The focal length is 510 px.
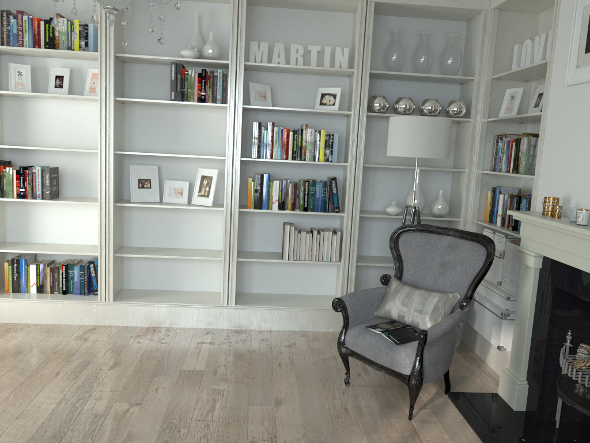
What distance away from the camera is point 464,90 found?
433cm

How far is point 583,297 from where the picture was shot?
2.52m

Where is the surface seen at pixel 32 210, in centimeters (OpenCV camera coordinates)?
(-222, -9, 432)

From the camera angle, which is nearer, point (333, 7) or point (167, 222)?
point (333, 7)

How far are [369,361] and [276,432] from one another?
2.34 feet

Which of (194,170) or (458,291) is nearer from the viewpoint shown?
(458,291)

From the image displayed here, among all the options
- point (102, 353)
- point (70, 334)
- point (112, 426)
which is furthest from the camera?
point (70, 334)

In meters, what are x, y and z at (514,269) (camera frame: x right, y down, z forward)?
(1.52, 0.33, 3.54)

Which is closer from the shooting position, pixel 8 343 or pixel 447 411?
pixel 447 411

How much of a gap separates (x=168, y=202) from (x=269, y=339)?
1395 mm

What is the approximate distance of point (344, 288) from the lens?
13.8 feet

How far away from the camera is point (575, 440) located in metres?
2.71

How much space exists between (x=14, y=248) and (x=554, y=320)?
391 cm

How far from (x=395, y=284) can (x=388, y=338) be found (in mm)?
460

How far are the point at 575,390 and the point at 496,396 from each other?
64 cm

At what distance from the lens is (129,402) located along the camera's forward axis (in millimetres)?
2921

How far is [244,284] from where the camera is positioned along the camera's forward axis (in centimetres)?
453

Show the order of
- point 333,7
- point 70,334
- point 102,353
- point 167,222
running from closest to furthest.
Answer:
point 102,353 → point 70,334 → point 333,7 → point 167,222

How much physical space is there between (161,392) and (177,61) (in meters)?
2.46

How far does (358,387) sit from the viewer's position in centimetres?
325

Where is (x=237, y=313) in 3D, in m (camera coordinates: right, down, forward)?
(-0.47, 0.75, 4.16)

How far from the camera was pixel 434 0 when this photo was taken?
3926mm

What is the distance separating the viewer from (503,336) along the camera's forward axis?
3.47 m
